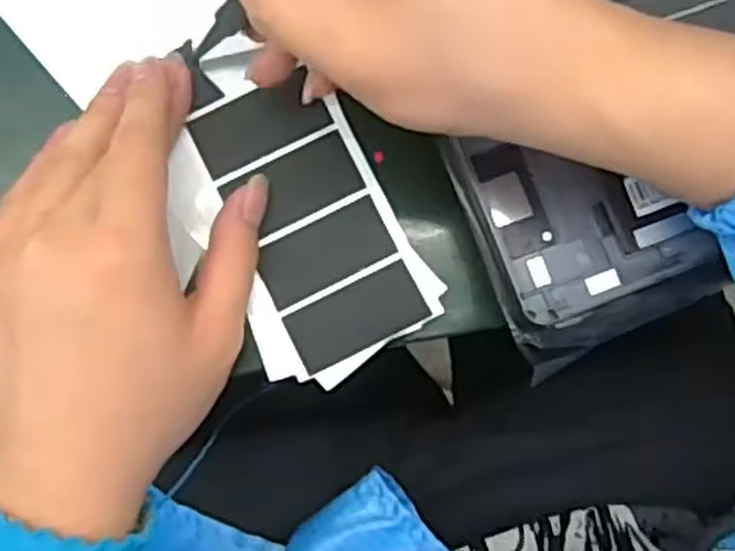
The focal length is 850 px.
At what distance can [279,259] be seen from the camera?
314mm

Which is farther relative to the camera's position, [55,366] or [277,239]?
[277,239]

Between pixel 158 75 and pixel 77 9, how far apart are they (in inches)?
1.96

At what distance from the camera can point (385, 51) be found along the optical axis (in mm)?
229

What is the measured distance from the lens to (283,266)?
1.030 ft

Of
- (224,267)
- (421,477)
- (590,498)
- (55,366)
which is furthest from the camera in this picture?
(421,477)

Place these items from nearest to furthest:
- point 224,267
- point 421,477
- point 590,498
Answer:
point 224,267 → point 590,498 → point 421,477

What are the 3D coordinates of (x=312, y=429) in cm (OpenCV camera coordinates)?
(-3.0, 8.3, 46.0)

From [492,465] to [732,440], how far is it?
13.5 centimetres

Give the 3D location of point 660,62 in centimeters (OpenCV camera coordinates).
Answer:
(7.9, -5.8, 22.9)

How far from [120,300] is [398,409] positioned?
251mm

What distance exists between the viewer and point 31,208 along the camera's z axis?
28.1 cm

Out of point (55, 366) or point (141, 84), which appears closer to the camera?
point (55, 366)

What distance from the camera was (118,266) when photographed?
10.09 inches

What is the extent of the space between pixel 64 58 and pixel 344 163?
110 mm

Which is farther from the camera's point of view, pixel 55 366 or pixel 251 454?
pixel 251 454

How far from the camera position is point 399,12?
0.737 feet

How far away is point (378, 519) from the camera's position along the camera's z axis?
389 millimetres

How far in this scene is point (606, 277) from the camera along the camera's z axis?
29.7cm

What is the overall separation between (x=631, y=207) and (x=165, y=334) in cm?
16.5

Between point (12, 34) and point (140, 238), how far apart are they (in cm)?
11.0

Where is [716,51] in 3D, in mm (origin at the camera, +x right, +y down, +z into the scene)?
(96, -62, 233)

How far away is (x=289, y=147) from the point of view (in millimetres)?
316
